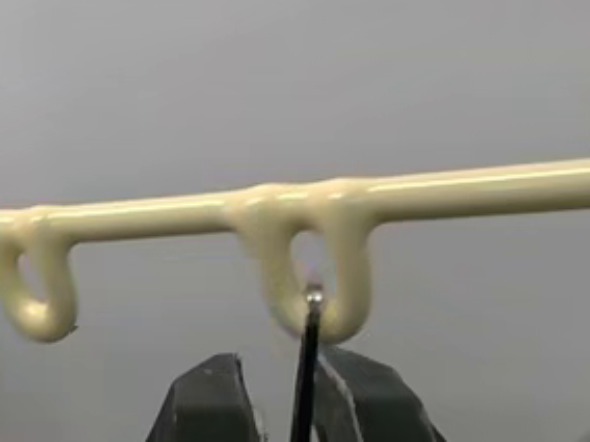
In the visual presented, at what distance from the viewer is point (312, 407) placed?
0.297 feet

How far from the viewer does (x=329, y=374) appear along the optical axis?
0.292 ft

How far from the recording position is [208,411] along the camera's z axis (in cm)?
7.8

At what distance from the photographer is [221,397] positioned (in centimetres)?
8.1

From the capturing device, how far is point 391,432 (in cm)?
7.7

